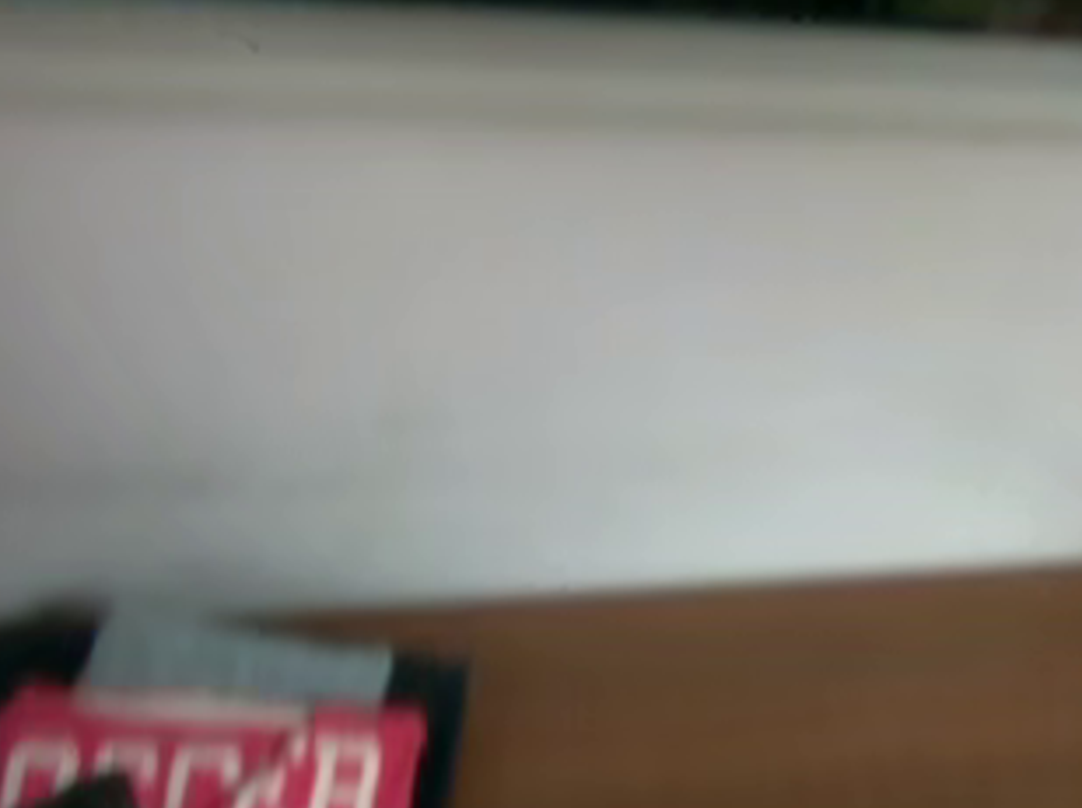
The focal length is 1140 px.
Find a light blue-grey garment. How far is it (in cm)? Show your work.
Position in the image: (166, 648)
Edges: (95, 645), (392, 664)
Span in pixels = sqrt((392 - 95)^2 + (664 - 645)^2) = 298 px
Physical span: about 15.1 cm
Depth = focal length * physical span / span in pixels = 1140 * 15.1 / 298 = 57.8 cm
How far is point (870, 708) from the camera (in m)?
0.748
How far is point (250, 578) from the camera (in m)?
0.706
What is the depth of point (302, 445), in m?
0.631
